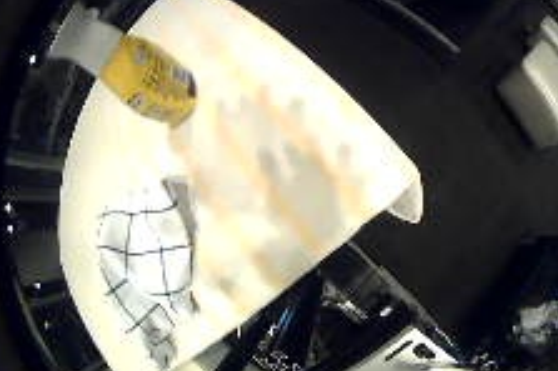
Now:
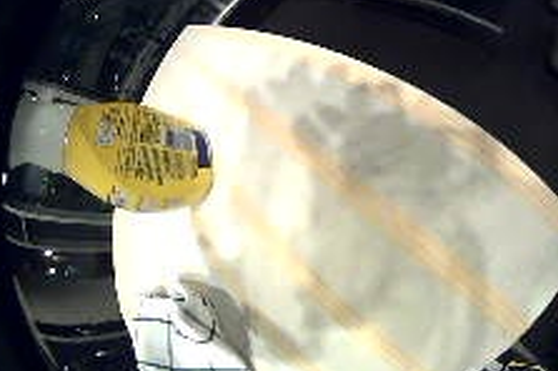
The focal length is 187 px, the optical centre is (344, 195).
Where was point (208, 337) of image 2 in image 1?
[169, 206]
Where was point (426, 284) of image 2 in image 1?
[308, 170]
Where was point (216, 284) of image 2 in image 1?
[180, 181]
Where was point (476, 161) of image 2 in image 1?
[344, 114]
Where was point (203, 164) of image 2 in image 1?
[191, 94]
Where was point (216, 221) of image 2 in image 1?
[188, 139]
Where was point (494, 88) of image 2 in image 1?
[436, 96]
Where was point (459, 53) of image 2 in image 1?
[415, 59]
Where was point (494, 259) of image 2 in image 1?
[345, 162]
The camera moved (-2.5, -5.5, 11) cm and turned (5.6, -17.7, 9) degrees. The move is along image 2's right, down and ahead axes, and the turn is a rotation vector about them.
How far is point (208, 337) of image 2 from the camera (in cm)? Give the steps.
Same point in image 1: (169, 206)
Lens distortion: too large to triangulate
Depth by eye ≈ 10.2 cm
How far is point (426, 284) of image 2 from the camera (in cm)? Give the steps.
Same point in image 1: (308, 170)
Lens distortion: too large to triangulate
Depth by eye ≈ 9.4 cm
